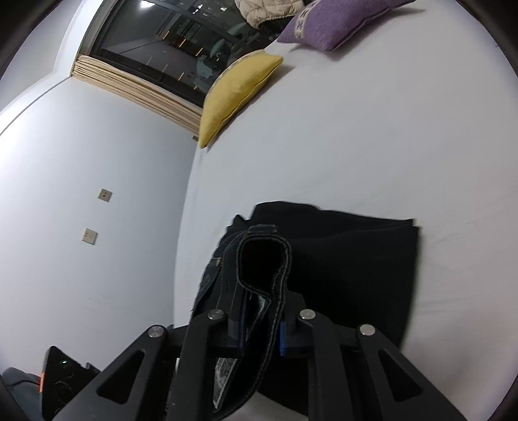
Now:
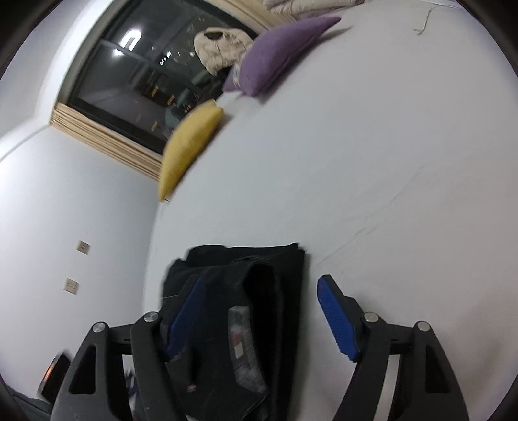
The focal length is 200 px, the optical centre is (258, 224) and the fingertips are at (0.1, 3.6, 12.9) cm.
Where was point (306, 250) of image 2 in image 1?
[421, 228]
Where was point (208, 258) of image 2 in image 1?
[288, 218]
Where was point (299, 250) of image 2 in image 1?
[414, 226]
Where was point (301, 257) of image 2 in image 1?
[415, 234]
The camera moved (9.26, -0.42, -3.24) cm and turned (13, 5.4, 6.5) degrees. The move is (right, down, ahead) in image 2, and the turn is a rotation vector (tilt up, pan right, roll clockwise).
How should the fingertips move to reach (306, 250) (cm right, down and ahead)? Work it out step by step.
In image 1: (421, 228)
Lens distortion: too large to triangulate
Depth by eye ≈ 18.4 cm
Right of the camera = (x − centre x) × depth / focal length = (306 − 258) × 18.4 / 200 = 4.4 cm
Down from the camera = (y − centre y) × depth / focal length = (250 − 224) × 18.4 / 200 = 2.4 cm
Offset = (right, down, depth) − fingertips = (4.4, 2.4, 18.4) − (0.1, 3.6, 12.9) = (4.3, -1.2, 5.5) cm
Would closing now pinch that exact spot? no
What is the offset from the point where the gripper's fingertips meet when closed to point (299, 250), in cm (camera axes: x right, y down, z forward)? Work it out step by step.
In image 1: (414, 226)
Lens distortion: too large to triangulate
Depth by eye ≈ 18.0 cm
Right of the camera = (x − centre x) × depth / focal length = (299 − 258) × 18.0 / 200 = 3.7 cm
Down from the camera = (y − centre y) × depth / focal length = (250 − 224) × 18.0 / 200 = 2.3 cm
Offset = (right, down, depth) − fingertips = (3.7, 2.3, 18.0) − (0.1, 3.6, 12.9) = (3.6, -1.3, 5.1) cm
Would closing now pinch that exact spot? no
